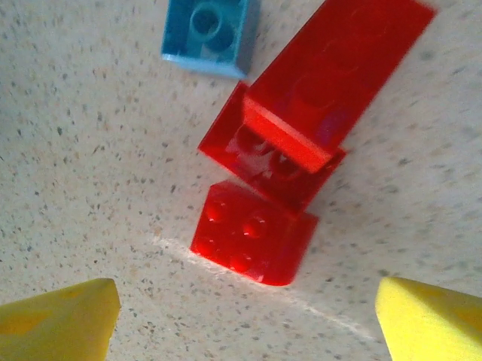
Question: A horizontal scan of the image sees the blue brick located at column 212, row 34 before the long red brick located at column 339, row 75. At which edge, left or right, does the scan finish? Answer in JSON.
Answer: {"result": "right"}

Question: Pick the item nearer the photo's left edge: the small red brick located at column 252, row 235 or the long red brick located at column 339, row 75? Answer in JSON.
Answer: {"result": "the small red brick"}

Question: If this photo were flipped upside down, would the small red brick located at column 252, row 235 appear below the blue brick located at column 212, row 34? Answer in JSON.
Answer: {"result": "no"}

